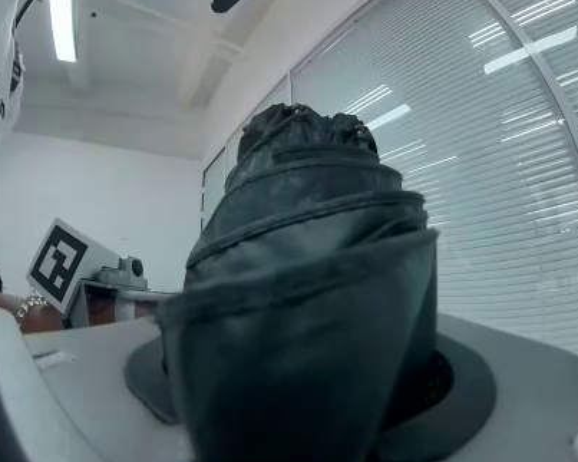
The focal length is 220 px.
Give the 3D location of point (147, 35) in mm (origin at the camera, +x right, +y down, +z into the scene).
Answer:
(-1818, -2263, 1765)

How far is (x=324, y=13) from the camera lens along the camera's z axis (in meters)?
1.100

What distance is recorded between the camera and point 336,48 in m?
1.075

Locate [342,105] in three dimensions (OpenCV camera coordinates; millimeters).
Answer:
(292, -706, 1068)

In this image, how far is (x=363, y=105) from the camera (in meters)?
0.955

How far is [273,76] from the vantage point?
1610 mm

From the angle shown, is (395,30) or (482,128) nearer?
(482,128)

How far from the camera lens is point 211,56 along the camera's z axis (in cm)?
227.0

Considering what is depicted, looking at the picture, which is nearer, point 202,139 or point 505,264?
point 505,264

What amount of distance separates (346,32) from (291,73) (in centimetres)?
53.8

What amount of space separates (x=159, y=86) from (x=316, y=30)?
2.715m

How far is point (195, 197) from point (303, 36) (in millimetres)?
2551

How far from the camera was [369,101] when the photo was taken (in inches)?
36.44

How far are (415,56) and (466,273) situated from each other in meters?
0.960

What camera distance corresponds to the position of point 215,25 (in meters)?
1.820

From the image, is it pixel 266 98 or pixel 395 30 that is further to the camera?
pixel 266 98

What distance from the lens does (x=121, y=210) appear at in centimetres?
256.2

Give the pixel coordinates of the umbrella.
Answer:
(301, 310)
